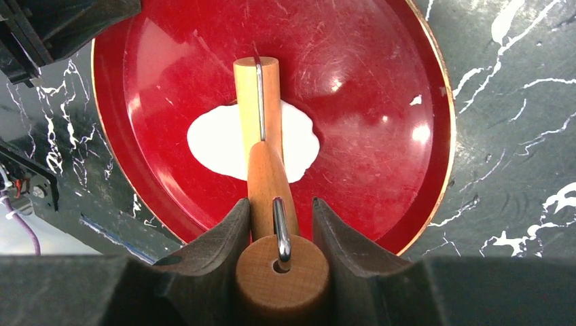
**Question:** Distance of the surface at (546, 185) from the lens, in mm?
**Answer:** 196 millimetres

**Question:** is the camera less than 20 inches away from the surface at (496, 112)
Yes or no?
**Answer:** yes

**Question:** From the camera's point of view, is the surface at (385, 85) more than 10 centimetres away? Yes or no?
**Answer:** yes

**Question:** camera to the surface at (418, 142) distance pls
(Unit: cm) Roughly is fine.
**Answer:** 21 centimetres

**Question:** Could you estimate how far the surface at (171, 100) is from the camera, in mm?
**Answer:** 269 millimetres

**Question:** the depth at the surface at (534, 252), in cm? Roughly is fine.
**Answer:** 22 centimetres

